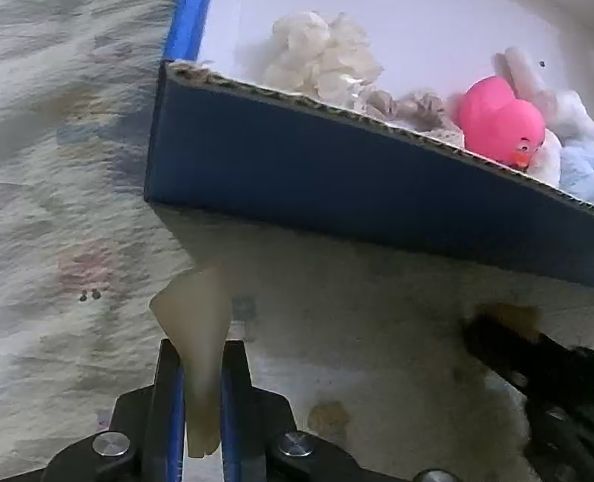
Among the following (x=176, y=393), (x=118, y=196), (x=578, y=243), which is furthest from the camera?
(x=118, y=196)

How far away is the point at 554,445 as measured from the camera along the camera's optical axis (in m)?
0.131

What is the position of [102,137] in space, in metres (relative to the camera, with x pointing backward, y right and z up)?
(-0.177, -0.079, 0.043)

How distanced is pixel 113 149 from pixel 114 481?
0.141 meters

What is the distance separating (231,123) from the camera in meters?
0.090

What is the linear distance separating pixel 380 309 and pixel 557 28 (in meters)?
0.268

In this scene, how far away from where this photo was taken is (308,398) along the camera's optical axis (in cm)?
17.8

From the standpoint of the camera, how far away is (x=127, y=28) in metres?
0.198

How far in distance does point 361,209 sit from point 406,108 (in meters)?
0.098

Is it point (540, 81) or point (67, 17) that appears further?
point (540, 81)

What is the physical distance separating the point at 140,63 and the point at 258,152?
4.83 inches

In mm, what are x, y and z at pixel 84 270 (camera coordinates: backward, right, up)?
(-161, -78, -11)

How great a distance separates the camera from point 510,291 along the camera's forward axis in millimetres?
231

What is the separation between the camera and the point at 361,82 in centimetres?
19.8

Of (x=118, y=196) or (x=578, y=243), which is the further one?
(x=118, y=196)

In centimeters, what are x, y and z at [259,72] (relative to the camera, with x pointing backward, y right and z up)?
(-20.5, -1.5, 7.7)

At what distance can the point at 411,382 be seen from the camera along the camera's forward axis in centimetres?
19.6

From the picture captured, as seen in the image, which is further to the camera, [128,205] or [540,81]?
[540,81]

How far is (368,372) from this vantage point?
0.190 metres

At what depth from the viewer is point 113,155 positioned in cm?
17.7

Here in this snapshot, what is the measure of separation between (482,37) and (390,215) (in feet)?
0.604

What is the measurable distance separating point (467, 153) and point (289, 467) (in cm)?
6.8

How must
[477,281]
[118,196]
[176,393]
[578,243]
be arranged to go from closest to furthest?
[176,393]
[578,243]
[118,196]
[477,281]
